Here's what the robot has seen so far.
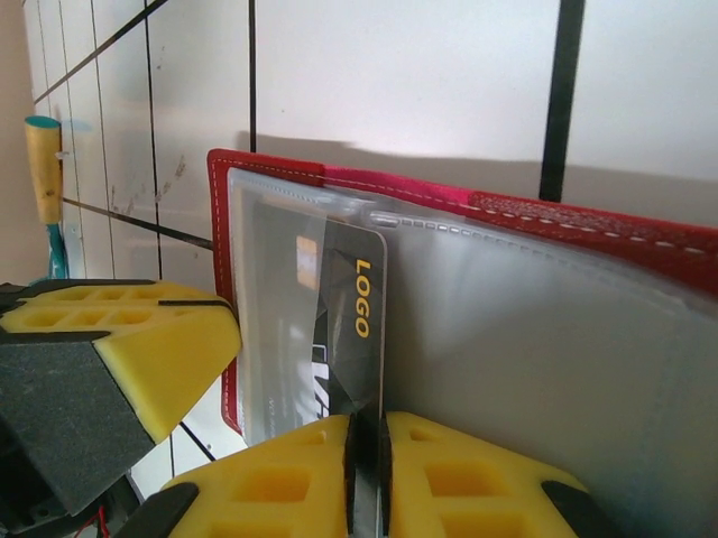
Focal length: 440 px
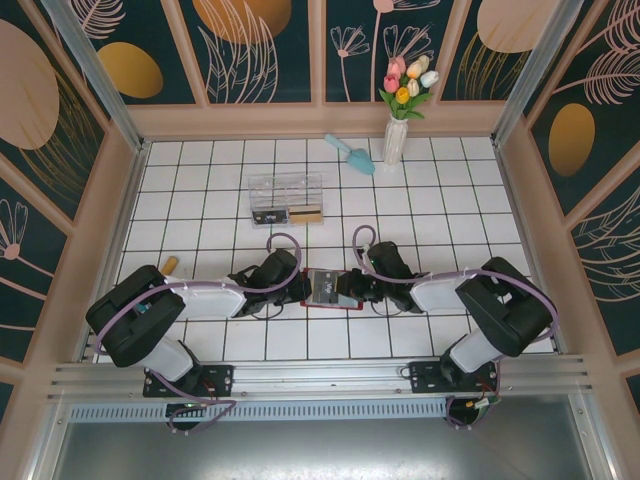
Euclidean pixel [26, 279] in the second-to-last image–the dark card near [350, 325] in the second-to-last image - 64 cm
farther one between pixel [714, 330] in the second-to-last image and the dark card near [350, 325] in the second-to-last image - The dark card near [350, 325] in the second-to-last image
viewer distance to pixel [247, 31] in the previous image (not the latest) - 14 cm
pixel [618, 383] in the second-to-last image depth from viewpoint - 6 cm
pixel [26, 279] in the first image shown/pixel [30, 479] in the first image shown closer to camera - Pixel [30, 479] in the first image shown
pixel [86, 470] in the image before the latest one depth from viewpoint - 12 cm
